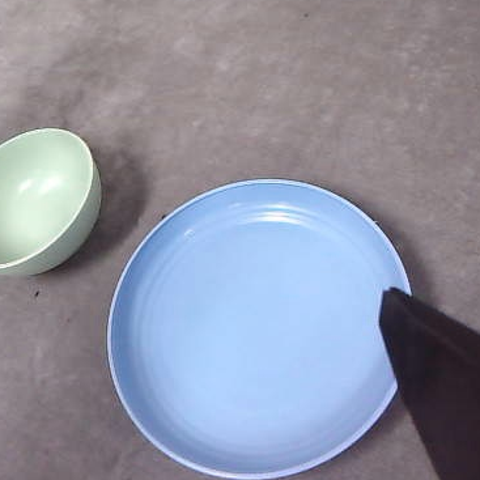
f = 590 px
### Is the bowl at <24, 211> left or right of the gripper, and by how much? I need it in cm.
left by 12.9

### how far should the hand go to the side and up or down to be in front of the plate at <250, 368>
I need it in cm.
right by 5.6, down by 18.7

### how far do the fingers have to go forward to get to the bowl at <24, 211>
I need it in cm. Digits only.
39.1

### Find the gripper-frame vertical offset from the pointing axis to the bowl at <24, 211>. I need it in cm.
down by 16.4

